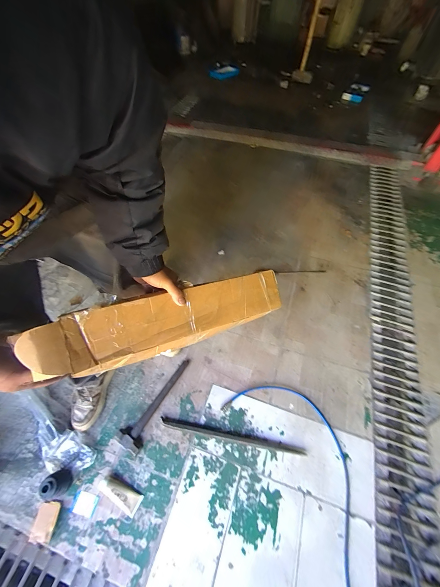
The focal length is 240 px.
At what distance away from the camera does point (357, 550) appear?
765 mm

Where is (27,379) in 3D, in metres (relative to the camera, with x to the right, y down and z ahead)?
(-0.383, 0.171, 0.468)

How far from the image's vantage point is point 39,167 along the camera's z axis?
189 millimetres

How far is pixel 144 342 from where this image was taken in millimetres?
495

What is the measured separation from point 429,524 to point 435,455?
0.226m

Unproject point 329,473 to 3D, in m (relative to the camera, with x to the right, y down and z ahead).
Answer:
(0.399, 0.660, 0.864)

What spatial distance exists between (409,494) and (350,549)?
0.306m

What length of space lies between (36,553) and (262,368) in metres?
0.963

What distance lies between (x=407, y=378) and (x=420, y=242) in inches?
38.42

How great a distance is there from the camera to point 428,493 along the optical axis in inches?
33.71

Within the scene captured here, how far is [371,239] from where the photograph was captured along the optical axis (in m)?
1.526

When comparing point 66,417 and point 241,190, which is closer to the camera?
point 66,417

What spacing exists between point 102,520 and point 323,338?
3.597ft

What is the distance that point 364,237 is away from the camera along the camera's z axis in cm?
154.1

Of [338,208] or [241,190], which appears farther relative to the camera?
[241,190]

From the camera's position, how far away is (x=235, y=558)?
2.473 ft

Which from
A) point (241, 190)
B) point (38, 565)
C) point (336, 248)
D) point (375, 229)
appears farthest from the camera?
point (241, 190)

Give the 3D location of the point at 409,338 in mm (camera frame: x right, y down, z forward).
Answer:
(938, 222, 1168)

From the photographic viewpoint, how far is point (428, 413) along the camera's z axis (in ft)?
3.252

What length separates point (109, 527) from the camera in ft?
2.563

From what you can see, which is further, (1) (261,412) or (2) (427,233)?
(2) (427,233)

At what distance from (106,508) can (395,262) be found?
1.846 m

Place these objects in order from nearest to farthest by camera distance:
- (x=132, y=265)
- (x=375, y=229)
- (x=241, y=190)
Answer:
1. (x=132, y=265)
2. (x=375, y=229)
3. (x=241, y=190)
